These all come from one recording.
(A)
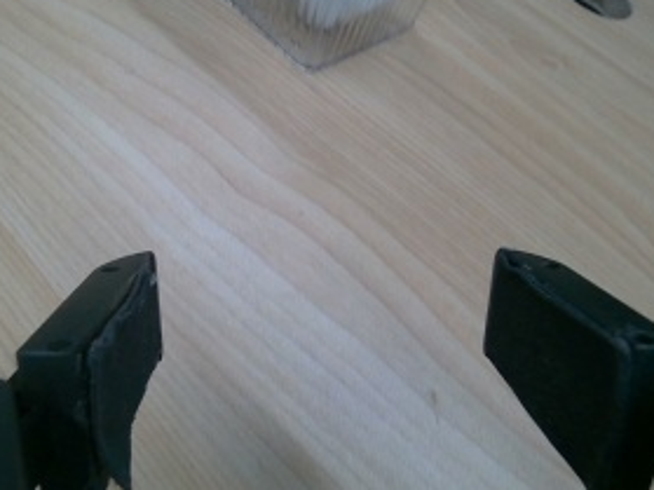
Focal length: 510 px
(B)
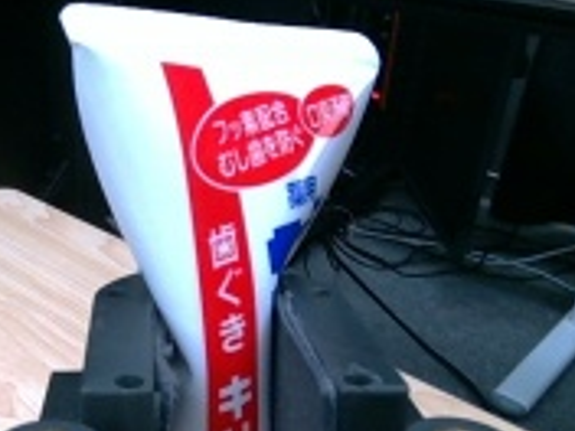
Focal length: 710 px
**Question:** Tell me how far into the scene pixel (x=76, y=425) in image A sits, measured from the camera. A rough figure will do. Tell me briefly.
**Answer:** Maybe 6 cm.

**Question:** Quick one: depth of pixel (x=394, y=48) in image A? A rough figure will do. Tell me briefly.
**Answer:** Roughly 25 cm from the viewpoint.

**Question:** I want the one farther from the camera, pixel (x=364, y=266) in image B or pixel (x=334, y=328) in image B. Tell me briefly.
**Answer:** Pixel (x=364, y=266) in image B, I'd say.

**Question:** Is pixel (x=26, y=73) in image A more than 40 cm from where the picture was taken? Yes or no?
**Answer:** No

